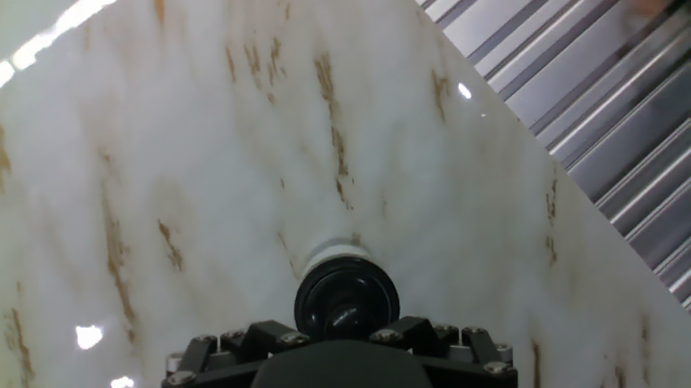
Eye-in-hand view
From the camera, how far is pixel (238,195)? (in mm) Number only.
398
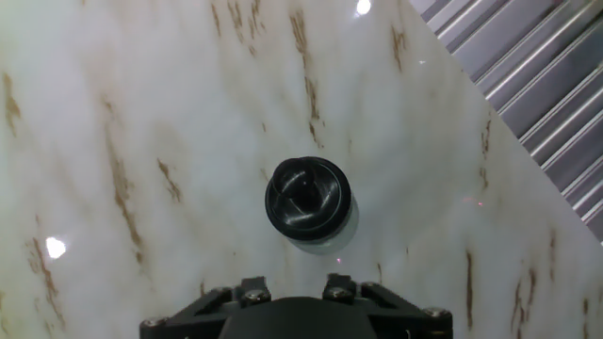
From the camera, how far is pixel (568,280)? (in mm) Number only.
468
